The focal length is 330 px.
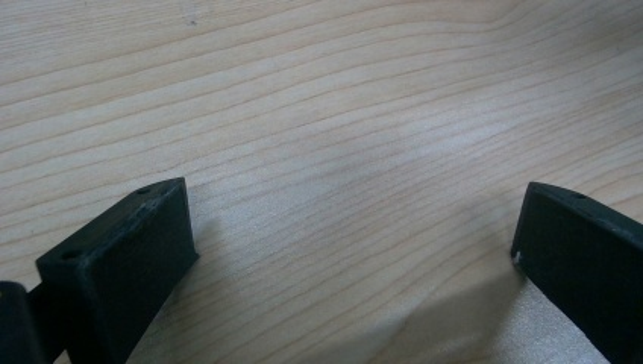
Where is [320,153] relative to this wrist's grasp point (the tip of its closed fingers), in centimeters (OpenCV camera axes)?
(-1.0, -1.6, 0.0)

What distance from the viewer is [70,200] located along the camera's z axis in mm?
105

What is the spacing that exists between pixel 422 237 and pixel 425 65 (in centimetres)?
6.8

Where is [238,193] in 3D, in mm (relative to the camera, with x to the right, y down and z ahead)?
(-26, 4, 107)

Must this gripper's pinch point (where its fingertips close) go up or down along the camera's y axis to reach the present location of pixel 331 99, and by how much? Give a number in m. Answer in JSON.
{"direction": "up", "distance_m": 0.037}

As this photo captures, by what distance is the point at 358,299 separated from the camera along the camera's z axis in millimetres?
94

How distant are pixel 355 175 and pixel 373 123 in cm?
2.1

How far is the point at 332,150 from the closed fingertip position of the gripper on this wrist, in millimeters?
18

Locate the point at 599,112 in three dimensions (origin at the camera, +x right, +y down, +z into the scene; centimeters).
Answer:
(10.4, -2.5, 12.1)

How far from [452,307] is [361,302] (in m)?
0.026

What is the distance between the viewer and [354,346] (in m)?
0.089

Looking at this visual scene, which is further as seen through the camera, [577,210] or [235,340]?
[235,340]

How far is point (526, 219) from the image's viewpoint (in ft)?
0.267

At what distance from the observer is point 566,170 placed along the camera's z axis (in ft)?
0.366

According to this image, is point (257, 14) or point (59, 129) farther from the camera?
point (257, 14)

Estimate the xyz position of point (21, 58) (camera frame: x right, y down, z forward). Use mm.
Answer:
(-116, -48, 128)

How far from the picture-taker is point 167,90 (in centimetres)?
12.3

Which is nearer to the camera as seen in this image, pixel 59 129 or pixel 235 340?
pixel 235 340

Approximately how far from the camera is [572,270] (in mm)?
69

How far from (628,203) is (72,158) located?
7.35 inches

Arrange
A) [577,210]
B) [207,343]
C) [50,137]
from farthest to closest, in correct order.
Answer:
1. [50,137]
2. [207,343]
3. [577,210]

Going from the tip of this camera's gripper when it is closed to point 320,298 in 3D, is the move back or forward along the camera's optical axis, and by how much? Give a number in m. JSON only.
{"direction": "back", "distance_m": 0.018}

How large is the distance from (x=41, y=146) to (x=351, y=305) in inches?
4.60

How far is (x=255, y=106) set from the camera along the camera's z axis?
0.120 meters

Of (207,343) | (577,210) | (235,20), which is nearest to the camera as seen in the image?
(577,210)

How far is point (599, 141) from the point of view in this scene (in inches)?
4.57
